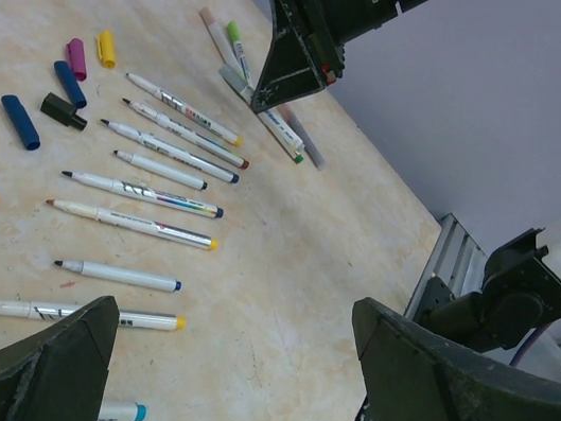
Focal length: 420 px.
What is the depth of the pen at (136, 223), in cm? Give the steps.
True size ≈ 13.2 cm
Endpoints: (47, 201), (216, 244)
Size in the image = √((216 - 47)² + (244 - 201)²) = 174 px
Depth = focal length · true size / size in the image = 420 · 13.2 / 174 = 31.9 cm
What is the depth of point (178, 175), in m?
0.359
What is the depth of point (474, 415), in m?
0.073
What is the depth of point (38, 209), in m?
0.275
